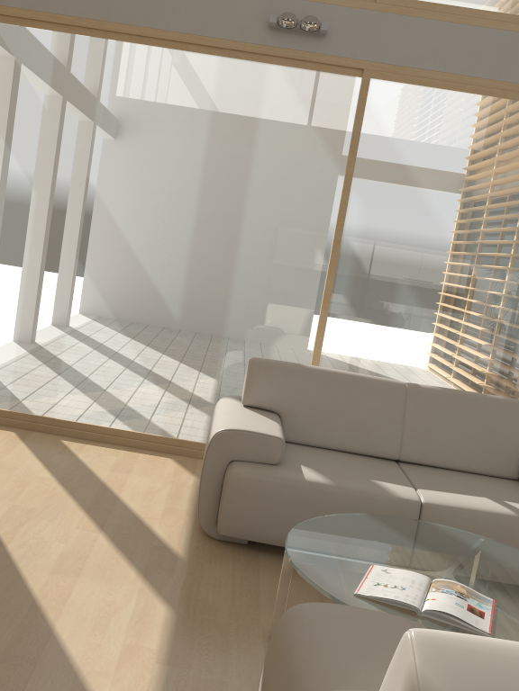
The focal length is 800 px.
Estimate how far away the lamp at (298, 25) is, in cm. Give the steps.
Edge pixels: (268, 21), (327, 31)
Real span ≈ 36.3 cm
Apparent span = sqrt((327 - 268)^2 + (31 - 21)^2) = 60 px
Distance = focal length * real span / apparent span = 800 * 36.3 / 60 = 484.0 cm
